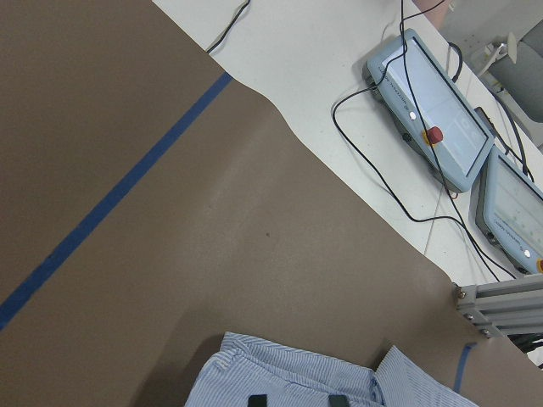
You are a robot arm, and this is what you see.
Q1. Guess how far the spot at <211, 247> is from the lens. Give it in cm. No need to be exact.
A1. Close to 32 cm.

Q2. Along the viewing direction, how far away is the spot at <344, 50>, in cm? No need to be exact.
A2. Close to 70 cm.

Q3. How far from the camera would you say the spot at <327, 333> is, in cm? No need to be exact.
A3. The spot at <327, 333> sits about 36 cm away.

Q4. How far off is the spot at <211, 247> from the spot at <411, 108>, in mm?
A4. About 513 mm apart.

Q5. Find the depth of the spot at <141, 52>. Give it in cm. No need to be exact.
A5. Close to 35 cm.

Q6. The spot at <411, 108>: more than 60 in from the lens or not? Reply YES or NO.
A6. NO

